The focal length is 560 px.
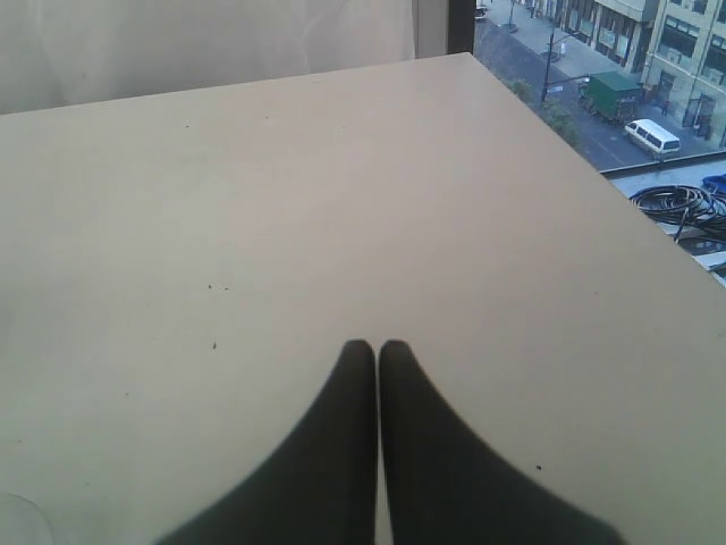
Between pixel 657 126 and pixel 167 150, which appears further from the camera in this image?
pixel 657 126

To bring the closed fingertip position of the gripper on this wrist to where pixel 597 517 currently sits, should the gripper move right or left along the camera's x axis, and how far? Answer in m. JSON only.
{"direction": "right", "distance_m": 0.110}

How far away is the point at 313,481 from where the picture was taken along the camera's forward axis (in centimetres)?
6.9

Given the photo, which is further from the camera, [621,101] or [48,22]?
[621,101]

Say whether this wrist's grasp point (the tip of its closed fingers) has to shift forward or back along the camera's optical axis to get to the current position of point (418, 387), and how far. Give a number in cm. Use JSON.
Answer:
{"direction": "back", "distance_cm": 2.3}

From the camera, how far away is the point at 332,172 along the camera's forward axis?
53.8 centimetres

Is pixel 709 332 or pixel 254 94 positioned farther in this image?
pixel 254 94

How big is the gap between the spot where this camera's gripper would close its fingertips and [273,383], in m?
0.228

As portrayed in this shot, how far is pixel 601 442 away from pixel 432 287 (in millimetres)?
147

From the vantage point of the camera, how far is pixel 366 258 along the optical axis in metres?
0.429

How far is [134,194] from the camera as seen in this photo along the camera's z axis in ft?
1.694

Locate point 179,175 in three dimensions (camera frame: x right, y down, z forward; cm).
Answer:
(-17.6, -7.0, 54.2)

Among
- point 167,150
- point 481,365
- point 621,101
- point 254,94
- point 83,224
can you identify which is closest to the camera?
point 481,365

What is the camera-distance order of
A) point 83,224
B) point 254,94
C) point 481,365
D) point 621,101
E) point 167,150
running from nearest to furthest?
point 481,365 → point 83,224 → point 167,150 → point 254,94 → point 621,101

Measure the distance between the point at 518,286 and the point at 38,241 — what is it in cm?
38.3

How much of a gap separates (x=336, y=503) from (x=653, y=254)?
420 millimetres

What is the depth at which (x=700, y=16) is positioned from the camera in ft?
5.531

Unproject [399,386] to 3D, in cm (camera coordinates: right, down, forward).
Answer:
(0.7, 2.4, 9.8)

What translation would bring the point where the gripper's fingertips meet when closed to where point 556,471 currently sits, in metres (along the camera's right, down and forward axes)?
(0.097, 0.079, 0.165)

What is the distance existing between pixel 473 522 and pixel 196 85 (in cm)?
78.3

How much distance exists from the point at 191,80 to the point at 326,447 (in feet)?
2.488

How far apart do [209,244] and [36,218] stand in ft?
0.539

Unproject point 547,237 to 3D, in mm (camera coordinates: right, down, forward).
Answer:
(146, -8, 441)

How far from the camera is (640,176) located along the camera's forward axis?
1.917 m

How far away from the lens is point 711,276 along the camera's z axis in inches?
15.73

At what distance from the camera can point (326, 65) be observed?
0.794m

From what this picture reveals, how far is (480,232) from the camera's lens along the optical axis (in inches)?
17.75
